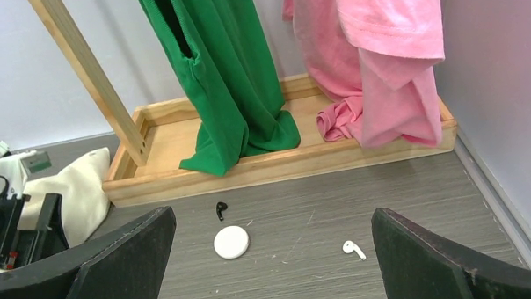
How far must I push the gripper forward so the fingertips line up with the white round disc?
153mm
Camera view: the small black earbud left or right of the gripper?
Left
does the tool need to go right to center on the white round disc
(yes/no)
No
